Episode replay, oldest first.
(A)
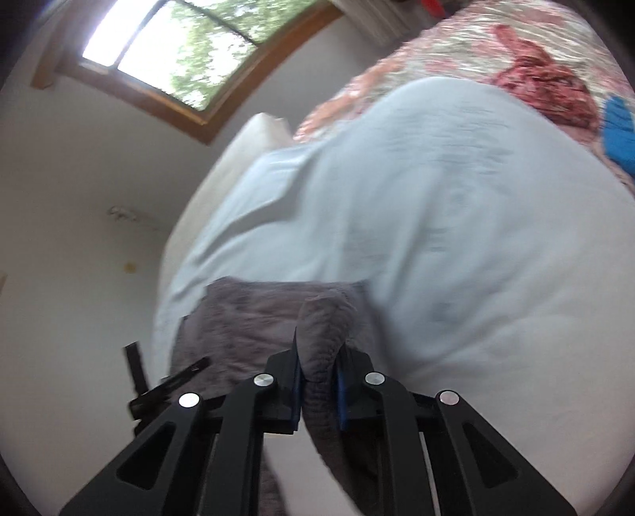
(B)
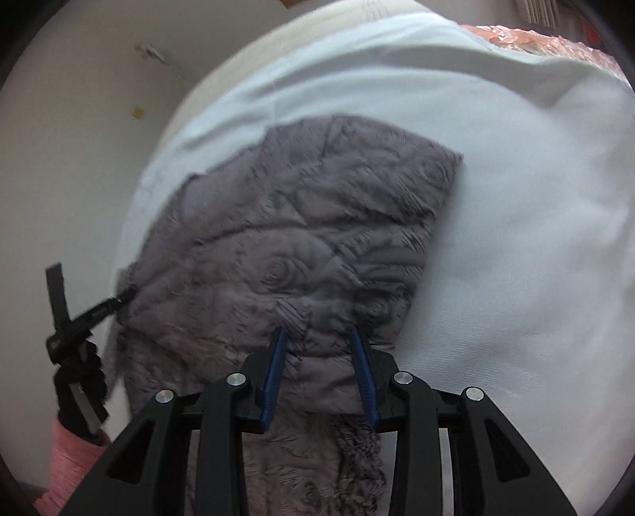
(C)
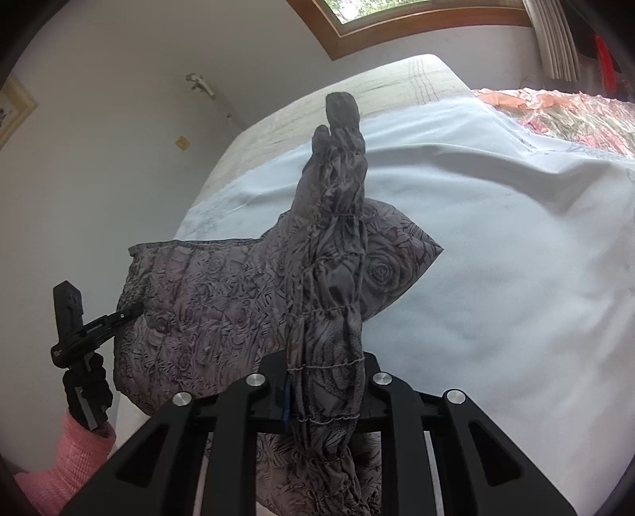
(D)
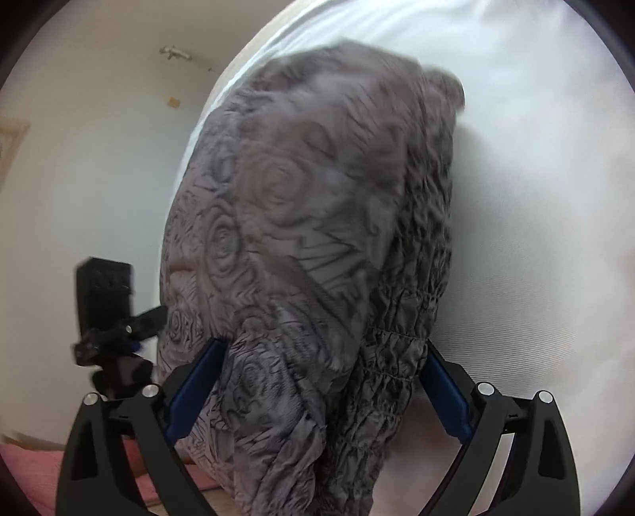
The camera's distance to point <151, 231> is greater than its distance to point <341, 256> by 1.071 metres.
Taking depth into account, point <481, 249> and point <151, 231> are 1.471 metres apart.
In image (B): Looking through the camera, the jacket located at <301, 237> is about 0.155 metres away.
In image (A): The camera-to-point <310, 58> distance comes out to 1.252 metres.
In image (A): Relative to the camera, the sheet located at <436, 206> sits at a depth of 0.208 metres.
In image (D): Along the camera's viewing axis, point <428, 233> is 0.085 metres out.
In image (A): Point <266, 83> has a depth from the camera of 1.352 metres.
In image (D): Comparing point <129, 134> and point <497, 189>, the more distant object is point <129, 134>.
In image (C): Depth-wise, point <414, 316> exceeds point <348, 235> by 0.120 metres.
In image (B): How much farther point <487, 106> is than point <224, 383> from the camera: 0.065 metres.
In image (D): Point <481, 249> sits 0.101 metres from the camera.
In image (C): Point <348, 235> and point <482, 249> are 0.190 metres apart.
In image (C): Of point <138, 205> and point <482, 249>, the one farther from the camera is point <138, 205>.
